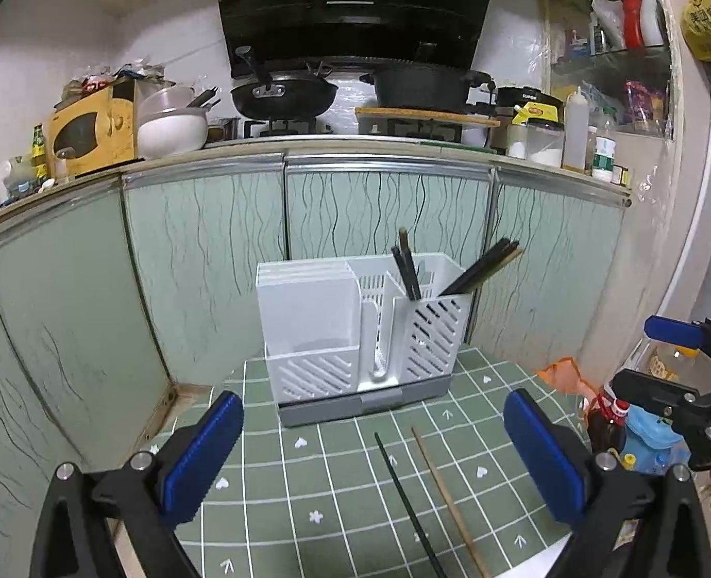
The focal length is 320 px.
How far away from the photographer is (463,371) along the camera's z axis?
1.544ft

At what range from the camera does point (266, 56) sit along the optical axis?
90.9cm

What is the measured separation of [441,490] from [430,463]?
0.128 feet

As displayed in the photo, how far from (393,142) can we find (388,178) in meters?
0.080

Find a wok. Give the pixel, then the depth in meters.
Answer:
(285,94), 0.710 meters

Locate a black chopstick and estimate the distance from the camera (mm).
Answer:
(416,524), 247 mm

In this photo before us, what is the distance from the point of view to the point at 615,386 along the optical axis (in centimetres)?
12.2

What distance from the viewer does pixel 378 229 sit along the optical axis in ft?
2.239

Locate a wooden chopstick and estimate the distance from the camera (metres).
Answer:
[454,512], 0.254 metres

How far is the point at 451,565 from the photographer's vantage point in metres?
0.203

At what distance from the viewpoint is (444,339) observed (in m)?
0.376

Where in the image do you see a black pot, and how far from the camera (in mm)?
(419, 86), 729 mm

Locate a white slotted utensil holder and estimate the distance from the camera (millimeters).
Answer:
[361,335], 347 millimeters

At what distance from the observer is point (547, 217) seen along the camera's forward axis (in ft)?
2.090

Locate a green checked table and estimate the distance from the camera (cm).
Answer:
(320, 522), 25.1 cm

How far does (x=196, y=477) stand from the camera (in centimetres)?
7.0

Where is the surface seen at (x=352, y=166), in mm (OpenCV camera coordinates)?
(-9, -253, 623)

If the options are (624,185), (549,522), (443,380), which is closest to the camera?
(549,522)

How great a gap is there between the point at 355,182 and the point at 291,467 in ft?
1.767

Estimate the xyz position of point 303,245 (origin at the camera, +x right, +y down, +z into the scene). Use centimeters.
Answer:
(-11.7, -9.8, 69.9)

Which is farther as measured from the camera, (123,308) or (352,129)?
(352,129)

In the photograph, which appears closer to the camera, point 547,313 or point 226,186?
point 226,186

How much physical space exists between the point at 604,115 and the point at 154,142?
1160 mm
